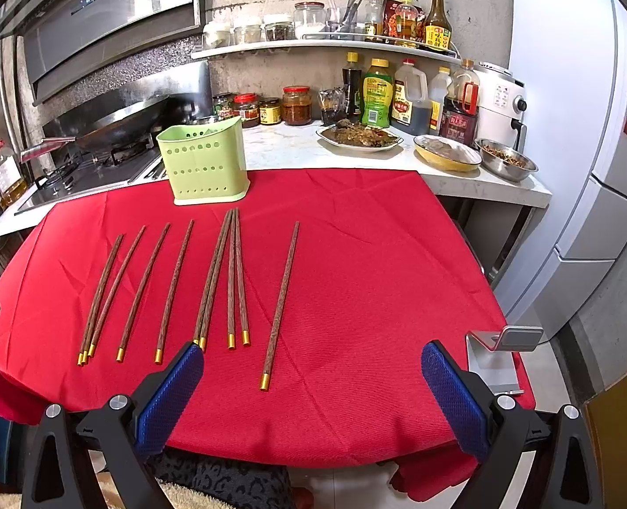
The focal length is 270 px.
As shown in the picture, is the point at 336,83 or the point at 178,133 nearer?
the point at 178,133

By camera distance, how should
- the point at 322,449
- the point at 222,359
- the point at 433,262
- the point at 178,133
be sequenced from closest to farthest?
1. the point at 322,449
2. the point at 222,359
3. the point at 433,262
4. the point at 178,133

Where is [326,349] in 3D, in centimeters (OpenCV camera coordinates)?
(1.3, 9.4, 25.6)

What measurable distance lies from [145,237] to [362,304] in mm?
359

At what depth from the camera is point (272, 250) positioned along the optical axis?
1.188ft

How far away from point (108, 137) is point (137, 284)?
0.548 meters

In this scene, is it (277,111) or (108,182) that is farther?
(277,111)

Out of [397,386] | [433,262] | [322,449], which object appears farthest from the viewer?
[433,262]

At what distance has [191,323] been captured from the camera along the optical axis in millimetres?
275

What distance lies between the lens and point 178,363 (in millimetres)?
87

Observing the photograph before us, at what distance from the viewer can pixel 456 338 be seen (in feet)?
0.847

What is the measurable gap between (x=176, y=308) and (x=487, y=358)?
0.361 meters

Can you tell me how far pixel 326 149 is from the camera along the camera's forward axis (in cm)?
64.6

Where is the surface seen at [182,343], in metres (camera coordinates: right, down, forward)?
(-0.140, 0.094, 0.256)

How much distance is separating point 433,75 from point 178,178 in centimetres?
84.1

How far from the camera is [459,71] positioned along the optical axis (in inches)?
22.48

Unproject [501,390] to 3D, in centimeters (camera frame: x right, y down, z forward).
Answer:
(19.5, 13.8, 20.4)

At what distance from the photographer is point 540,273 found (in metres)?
0.668

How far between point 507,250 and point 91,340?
1106mm

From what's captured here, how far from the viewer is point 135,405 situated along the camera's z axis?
0.061m

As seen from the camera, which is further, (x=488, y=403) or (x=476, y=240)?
(x=476, y=240)

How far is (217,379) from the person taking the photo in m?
0.229

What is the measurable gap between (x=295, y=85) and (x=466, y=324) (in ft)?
2.849
